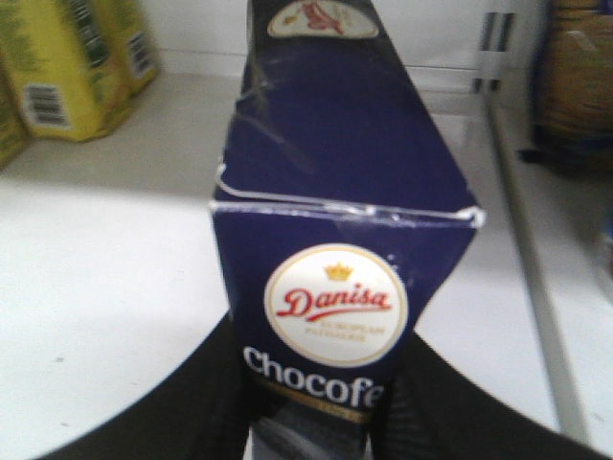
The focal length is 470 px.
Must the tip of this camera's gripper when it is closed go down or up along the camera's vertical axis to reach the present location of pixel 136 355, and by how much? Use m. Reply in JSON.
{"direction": "down", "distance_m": 0.029}

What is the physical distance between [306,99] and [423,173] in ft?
0.091

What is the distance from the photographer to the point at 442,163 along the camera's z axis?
2.96 inches

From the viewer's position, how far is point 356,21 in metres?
0.120

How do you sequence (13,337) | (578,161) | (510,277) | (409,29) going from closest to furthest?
(13,337)
(510,277)
(578,161)
(409,29)

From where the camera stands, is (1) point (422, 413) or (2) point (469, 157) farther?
(2) point (469, 157)

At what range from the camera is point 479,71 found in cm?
35.9

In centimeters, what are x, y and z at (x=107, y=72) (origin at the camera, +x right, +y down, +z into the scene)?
(-13.2, -9.3, 31.6)

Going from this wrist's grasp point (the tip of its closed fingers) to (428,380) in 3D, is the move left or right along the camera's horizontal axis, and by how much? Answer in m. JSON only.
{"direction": "right", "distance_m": 0.020}

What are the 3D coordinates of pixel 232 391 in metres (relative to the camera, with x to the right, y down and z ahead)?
(-0.013, 0.030, 0.080)

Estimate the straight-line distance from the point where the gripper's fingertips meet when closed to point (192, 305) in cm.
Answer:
11.1

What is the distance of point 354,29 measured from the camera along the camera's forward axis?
11.5cm

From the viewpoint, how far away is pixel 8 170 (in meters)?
0.303

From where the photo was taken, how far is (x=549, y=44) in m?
0.268

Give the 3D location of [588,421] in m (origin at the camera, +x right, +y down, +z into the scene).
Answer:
(0.101, 0.075, 0.172)

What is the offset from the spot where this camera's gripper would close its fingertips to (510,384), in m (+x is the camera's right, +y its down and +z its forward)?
(0.078, 0.036, 0.065)

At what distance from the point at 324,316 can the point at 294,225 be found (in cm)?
1.6

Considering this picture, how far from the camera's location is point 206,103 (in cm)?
37.5

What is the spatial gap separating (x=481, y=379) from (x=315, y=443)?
11.5 centimetres

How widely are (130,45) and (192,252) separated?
0.617ft

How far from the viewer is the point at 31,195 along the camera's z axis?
283mm

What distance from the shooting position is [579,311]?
21.1cm

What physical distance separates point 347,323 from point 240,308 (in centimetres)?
2.7

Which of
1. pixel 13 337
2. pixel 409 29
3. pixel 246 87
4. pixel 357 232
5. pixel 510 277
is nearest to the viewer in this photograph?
pixel 357 232

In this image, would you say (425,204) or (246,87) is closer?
(425,204)

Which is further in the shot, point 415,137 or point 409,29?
point 409,29
